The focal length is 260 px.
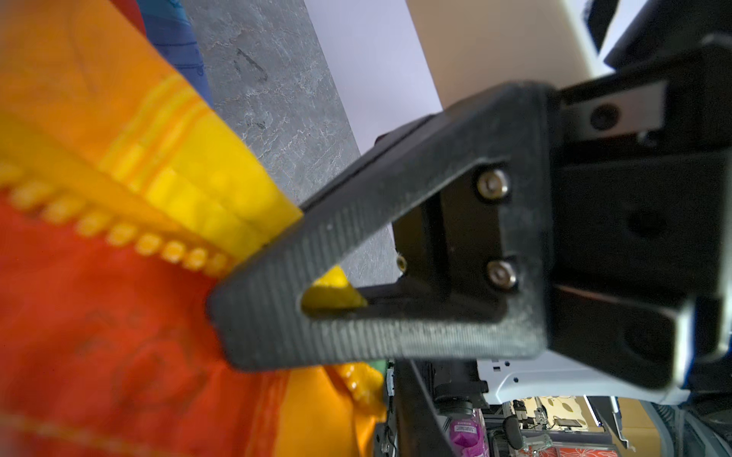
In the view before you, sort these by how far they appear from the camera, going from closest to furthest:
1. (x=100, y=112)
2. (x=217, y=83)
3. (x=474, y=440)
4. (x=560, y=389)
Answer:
(x=100, y=112) → (x=217, y=83) → (x=560, y=389) → (x=474, y=440)

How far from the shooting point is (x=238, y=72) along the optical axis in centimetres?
26.7

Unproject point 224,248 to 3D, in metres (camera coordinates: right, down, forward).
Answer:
(-0.030, 0.005, 0.053)

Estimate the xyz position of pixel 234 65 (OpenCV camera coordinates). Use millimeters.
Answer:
(-140, -154, 266)

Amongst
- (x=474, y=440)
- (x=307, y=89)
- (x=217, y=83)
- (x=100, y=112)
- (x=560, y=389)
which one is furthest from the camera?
(x=474, y=440)

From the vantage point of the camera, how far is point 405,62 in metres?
0.479

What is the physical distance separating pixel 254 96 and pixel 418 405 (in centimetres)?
31.1

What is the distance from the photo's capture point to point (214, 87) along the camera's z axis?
23.7 centimetres

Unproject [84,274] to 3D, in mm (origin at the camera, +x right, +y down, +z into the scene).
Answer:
(-47, 8, 43)

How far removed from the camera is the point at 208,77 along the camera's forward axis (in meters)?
0.233

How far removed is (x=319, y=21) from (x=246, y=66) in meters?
0.262

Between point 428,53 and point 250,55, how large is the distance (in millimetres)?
286

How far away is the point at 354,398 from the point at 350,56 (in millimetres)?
534

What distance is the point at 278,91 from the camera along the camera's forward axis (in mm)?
323

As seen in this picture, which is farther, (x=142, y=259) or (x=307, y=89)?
(x=307, y=89)

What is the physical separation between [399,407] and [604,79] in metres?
0.086

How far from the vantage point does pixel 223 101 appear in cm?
24.3

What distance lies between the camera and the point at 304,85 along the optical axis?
0.382m

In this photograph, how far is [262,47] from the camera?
313 mm

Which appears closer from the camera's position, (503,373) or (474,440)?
(503,373)

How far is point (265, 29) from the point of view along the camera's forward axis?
0.327 metres

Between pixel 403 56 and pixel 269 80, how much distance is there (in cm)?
27.7

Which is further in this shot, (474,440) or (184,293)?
(474,440)
